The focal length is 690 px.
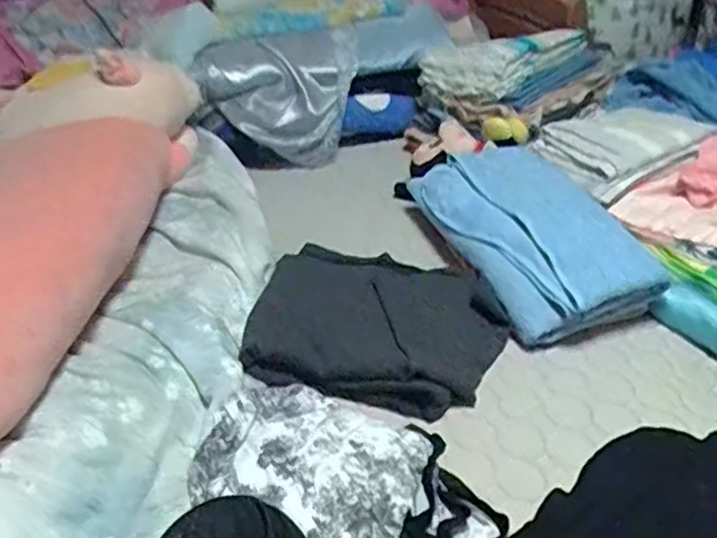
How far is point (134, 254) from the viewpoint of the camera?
2.950 ft

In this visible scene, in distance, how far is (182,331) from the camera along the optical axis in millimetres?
782

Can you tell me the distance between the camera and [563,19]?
4.941ft

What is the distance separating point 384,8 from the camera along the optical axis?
1.332 m

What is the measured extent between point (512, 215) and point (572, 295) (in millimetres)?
148

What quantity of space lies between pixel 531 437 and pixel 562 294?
17.3cm

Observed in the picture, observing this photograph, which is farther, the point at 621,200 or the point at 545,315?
the point at 621,200

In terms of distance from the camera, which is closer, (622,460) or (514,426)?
(622,460)

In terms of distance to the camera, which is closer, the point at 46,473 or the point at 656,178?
the point at 46,473

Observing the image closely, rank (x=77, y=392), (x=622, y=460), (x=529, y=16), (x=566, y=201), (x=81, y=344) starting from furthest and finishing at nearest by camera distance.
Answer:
(x=529, y=16)
(x=566, y=201)
(x=81, y=344)
(x=77, y=392)
(x=622, y=460)

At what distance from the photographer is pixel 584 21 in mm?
1541

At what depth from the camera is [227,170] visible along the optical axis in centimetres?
106.5

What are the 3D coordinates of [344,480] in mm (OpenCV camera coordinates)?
(-13, 195, 636)

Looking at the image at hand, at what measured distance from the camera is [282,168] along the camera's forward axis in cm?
120.2

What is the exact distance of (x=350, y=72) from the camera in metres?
1.173

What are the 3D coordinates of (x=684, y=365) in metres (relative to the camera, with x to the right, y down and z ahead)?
(0.382, 0.113, 0.806)

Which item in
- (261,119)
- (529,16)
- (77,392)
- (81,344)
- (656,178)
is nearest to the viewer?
(77,392)

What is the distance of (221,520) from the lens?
0.514 m

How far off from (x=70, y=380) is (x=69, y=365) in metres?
0.023

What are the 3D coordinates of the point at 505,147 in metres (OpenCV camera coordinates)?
(0.216, -0.179, 1.010)

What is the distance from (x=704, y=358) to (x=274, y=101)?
0.749 metres

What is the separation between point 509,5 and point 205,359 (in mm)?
1296

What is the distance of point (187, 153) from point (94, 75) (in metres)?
0.170
